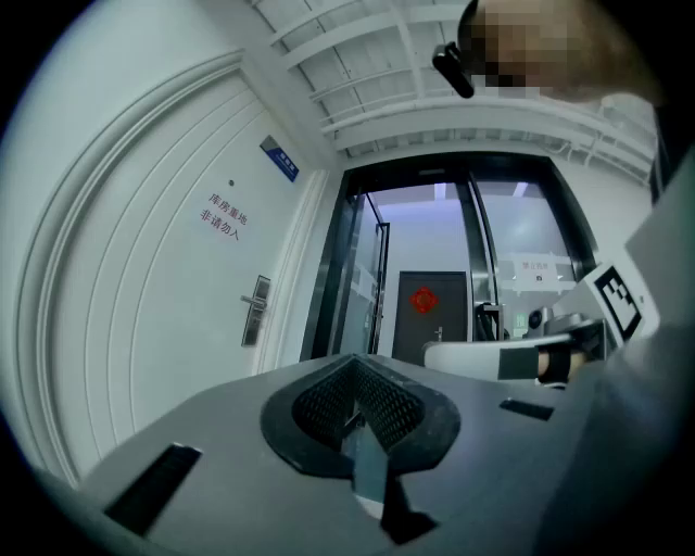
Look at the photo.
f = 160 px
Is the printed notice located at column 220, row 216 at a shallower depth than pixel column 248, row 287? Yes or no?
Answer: Yes.
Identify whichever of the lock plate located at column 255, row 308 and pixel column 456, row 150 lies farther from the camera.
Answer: Pixel column 456, row 150.
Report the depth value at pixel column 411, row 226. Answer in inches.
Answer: 156.6 in.
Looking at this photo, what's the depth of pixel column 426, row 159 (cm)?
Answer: 112.7 cm.
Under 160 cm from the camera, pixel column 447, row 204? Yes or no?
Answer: No.
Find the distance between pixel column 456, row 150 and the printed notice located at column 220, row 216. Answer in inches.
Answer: 68.6 in.
